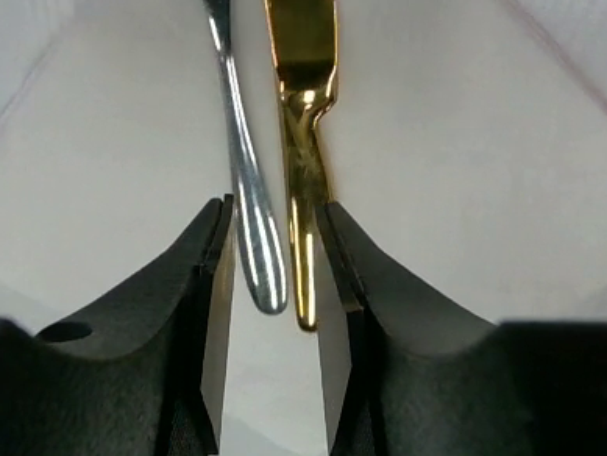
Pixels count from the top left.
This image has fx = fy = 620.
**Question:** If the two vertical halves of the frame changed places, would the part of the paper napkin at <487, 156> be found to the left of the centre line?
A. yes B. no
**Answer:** A.

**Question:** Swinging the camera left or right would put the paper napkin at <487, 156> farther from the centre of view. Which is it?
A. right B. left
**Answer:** B.

